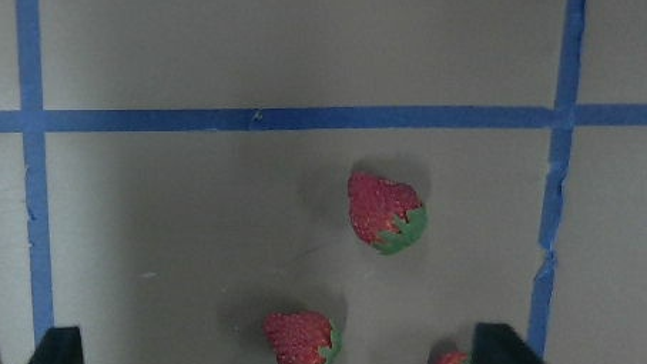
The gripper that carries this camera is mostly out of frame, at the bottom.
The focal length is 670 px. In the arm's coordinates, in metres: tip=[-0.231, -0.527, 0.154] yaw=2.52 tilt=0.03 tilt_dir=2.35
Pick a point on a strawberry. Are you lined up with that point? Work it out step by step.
Strawberry: pixel (385, 209)
Spot straight below the gripper: (249, 203)
Offset right in the picture ≈ 0.056 m
Offset up in the picture ≈ 0.003 m
Picture right, in the arm's axes = (cos(yaw), sin(yaw)) = (cos(2.52), sin(2.52)) = (-0.813, 0.582)
Picture up, in the arm's axes = (-sin(yaw), cos(yaw)) = (-0.582, -0.813)
Move = offset right × picture right + offset up × picture up = 0.056 × (-0.813, 0.582) + 0.003 × (-0.582, -0.813) = (-0.047, 0.030) m
Goal = tip + move = (-0.231, -0.527) + (-0.047, 0.030) = (-0.278, -0.497) m
Length of the move = √((-0.047)² + 0.030²) = 0.056 m
Lined up (within 0.02 m)? 0.056 ≥ 0.02, so no
